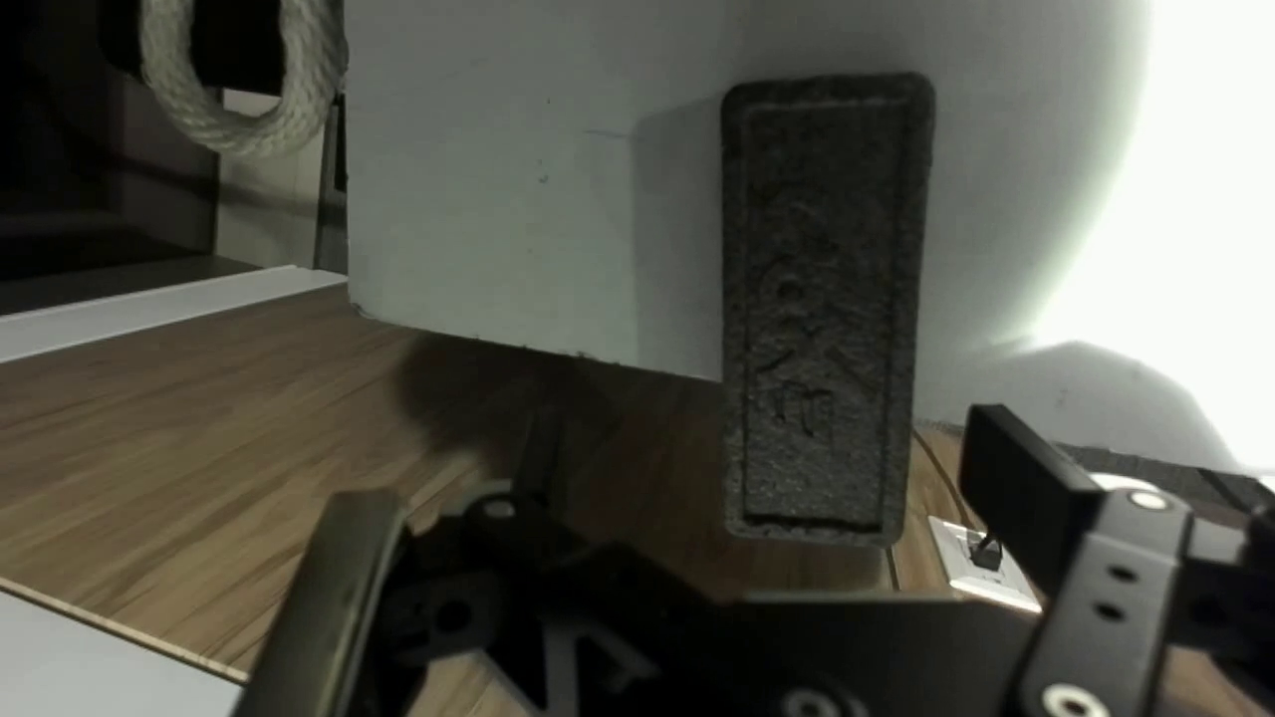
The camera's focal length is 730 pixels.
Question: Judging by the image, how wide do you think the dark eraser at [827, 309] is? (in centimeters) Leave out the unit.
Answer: 4.7

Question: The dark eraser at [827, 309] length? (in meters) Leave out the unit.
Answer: 0.116

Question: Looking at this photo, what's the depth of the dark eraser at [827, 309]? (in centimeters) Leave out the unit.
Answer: 18.1

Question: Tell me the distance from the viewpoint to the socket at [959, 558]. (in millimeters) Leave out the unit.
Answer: 754

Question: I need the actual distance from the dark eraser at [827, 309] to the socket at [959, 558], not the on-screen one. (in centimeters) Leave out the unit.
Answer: 67.6

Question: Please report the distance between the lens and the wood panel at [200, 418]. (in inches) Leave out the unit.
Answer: 28.4

